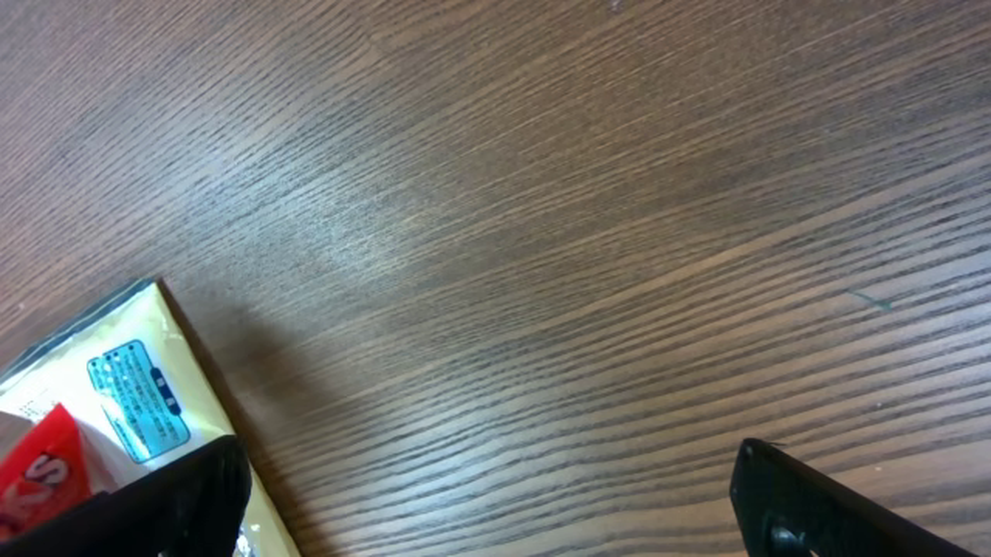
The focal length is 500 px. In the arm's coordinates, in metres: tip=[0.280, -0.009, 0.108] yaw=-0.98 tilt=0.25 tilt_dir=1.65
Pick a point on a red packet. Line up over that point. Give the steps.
Red packet: at (42, 471)
Spot straight below the gripper: (554, 276)
Offset right in the picture: about -0.241 m
Offset up in the picture: about -0.104 m
Picture right, in the arm's axes = (cos(yaw), sin(yaw)) = (cos(-0.98), sin(-0.98)) = (0.557, -0.830)
Picture up, in the arm's axes = (-sin(yaw), cos(yaw)) = (0.830, 0.557)
Move = offset right * picture right + offset up * picture up = -0.241 * (0.557, -0.830) + (-0.104) * (0.830, 0.557) = (-0.221, 0.142) m
Goal = tip + move = (0.280, -0.009) + (-0.221, 0.142) = (0.059, 0.133) m
Length of the move = sqrt((-0.221)^2 + 0.142^2) = 0.263 m
Lined up before the move (within 0.02 m)? 0.263 >= 0.02, so no
